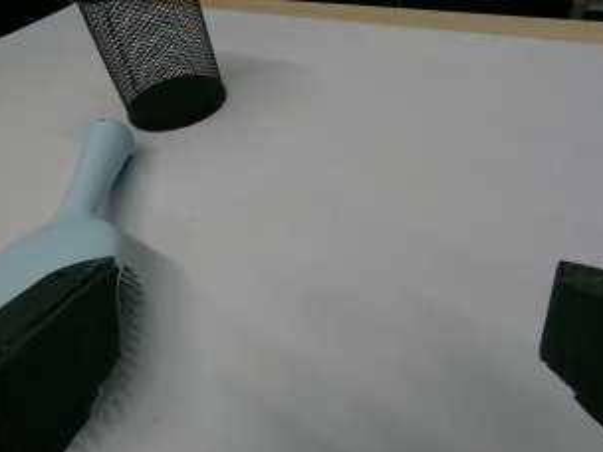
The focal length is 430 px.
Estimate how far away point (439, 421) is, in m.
0.150
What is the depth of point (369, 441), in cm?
15.1
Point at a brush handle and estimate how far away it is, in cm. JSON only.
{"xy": [108, 145], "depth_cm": 27.6}
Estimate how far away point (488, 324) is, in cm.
17.2
